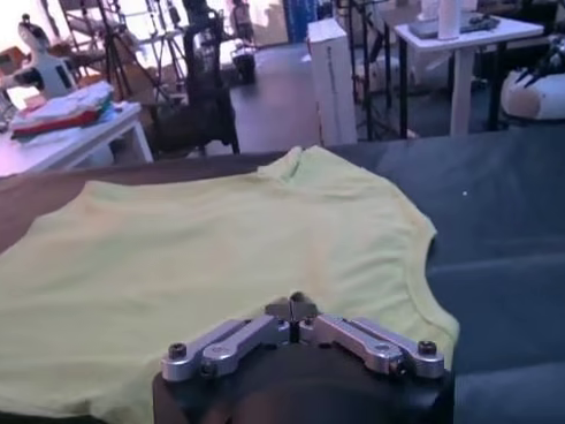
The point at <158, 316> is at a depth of 370 mm.
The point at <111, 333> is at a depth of 360 mm.
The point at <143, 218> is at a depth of 553 mm.
